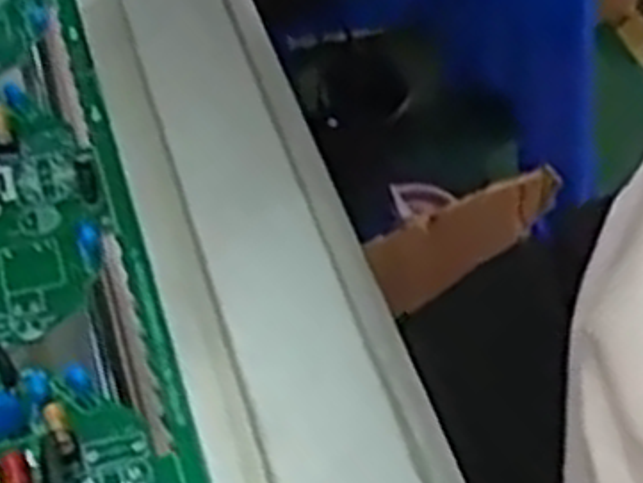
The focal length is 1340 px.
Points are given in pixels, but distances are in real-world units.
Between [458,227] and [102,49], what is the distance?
0.66 meters

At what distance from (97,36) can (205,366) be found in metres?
0.13

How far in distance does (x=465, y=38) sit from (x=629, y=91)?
0.21 meters

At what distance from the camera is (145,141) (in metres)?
0.35

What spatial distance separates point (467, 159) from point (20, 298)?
1173 millimetres

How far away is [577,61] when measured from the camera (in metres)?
1.14

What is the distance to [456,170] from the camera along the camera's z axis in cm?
146.0

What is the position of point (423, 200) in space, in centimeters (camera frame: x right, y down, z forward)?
(10.6, -4.2, 141.6)

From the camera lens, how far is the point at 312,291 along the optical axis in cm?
35.2

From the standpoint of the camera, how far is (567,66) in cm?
113.4

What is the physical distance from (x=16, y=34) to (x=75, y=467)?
162mm

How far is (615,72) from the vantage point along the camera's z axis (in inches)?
62.83

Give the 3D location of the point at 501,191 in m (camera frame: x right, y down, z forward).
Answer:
(0.136, -0.037, 1.030)

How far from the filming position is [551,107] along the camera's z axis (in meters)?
1.14

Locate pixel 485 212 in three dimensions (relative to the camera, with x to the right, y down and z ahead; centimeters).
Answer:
(12.4, -2.1, 102.9)

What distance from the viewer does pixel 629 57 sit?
62.93 inches

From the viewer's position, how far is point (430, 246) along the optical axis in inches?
39.46
